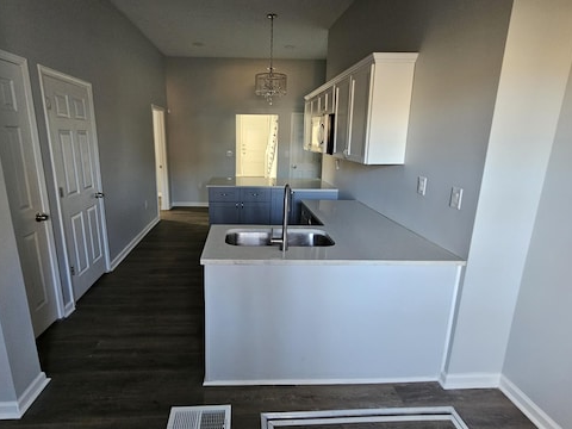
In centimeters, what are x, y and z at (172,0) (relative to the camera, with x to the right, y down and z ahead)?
(-123, -229, 331)

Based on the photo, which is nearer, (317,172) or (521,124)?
(521,124)

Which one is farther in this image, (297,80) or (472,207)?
(297,80)

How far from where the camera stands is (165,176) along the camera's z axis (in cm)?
631

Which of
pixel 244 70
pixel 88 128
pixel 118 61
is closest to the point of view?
pixel 88 128

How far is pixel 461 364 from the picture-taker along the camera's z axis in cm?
202

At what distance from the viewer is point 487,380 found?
6.76 feet

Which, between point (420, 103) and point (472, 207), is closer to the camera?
point (472, 207)

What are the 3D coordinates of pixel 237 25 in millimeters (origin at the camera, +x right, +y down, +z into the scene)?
(-656, -2500, 4180)

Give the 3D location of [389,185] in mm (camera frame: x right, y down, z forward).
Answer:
(847, -245, 2786)

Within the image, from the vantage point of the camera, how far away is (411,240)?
7.29ft

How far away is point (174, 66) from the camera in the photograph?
598 cm

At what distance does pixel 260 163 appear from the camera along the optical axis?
27.3 ft

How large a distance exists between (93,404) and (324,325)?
1.38 metres

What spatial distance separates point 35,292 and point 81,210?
0.87 m

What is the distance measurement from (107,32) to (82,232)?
2170mm

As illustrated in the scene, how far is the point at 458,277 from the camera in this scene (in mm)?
1926

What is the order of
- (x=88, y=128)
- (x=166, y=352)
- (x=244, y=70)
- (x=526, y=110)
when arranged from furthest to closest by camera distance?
1. (x=244, y=70)
2. (x=88, y=128)
3. (x=166, y=352)
4. (x=526, y=110)

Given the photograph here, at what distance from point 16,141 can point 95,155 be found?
1073mm

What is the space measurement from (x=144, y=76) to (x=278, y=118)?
2.67m

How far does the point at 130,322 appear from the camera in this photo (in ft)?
8.11

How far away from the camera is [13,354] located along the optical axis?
154cm

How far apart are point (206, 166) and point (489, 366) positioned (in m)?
5.65
